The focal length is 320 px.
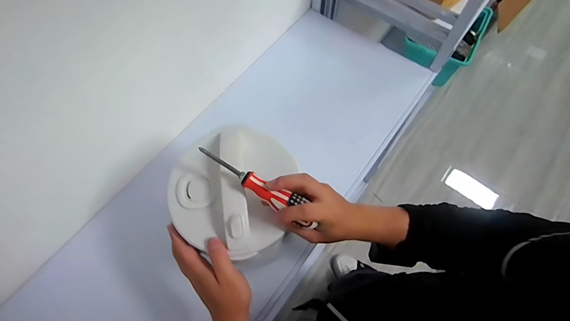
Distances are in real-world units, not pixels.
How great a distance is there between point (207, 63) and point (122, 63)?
21.5 centimetres

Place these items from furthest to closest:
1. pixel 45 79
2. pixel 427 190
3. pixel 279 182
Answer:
pixel 427 190
pixel 45 79
pixel 279 182

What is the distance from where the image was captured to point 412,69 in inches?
32.92

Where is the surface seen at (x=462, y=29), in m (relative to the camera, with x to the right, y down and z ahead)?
(0.438, -0.323, 0.782)

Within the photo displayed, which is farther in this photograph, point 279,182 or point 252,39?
point 252,39

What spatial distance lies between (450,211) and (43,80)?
844 mm

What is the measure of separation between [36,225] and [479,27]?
1.967 m

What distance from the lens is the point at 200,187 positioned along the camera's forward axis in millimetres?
471

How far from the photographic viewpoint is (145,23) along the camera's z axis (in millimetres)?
784

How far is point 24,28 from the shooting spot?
648 mm

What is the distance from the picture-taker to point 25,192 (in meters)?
0.682

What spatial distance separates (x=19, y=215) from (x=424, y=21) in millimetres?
1011

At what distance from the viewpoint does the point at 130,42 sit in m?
0.785

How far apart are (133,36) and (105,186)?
37.6 centimetres

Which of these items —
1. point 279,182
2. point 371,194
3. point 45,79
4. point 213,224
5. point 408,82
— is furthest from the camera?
point 371,194

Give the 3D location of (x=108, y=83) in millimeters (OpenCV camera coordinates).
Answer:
(-436, -191, 783)

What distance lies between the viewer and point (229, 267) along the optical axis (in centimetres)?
42.2

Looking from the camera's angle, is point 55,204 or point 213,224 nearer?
point 213,224

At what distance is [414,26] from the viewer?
2.576 feet

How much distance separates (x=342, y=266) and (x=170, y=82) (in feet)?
3.557

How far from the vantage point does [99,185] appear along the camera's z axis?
30.60 inches

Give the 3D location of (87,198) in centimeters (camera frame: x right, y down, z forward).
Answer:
(-47.1, 9.0, 75.7)

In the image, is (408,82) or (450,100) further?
(450,100)
